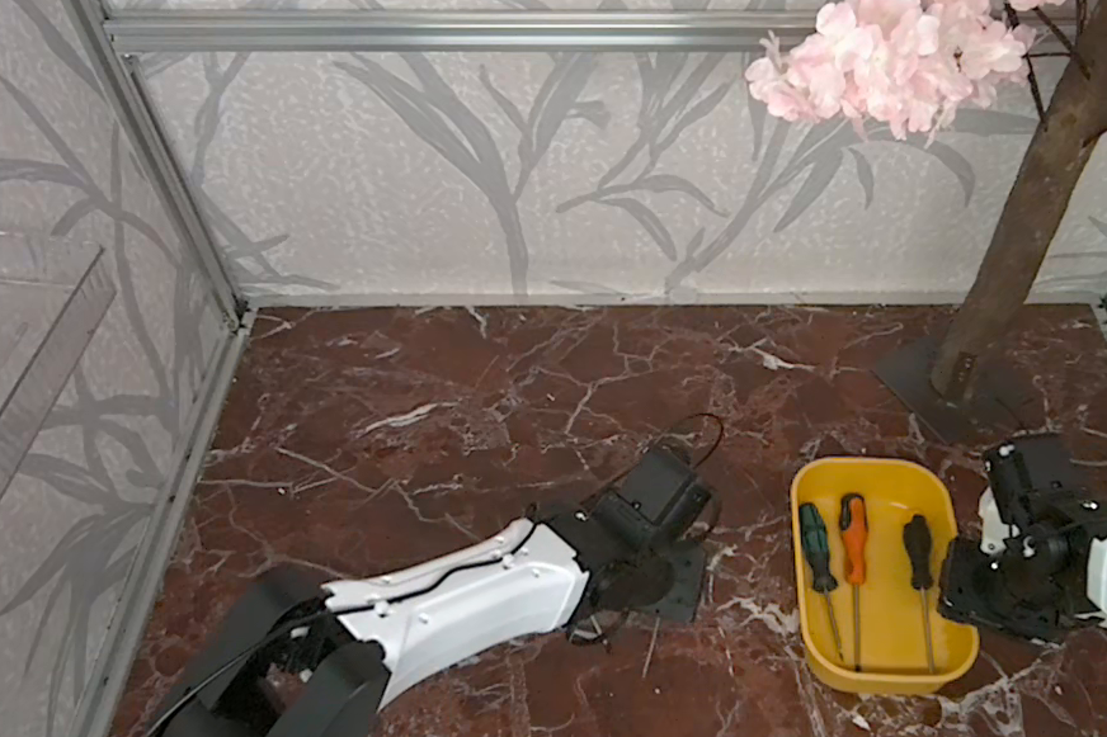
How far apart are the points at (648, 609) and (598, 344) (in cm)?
46.1
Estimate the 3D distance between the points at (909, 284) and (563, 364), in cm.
48.4
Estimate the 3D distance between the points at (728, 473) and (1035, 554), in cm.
43.4
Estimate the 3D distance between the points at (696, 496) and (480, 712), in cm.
34.5
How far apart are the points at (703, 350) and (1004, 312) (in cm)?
35.8
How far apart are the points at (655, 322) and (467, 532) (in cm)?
37.5
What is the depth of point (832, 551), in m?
0.98
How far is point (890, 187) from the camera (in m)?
1.14
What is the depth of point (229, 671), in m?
0.48
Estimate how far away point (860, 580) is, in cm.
96.2
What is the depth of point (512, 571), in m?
0.58
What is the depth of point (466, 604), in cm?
54.2
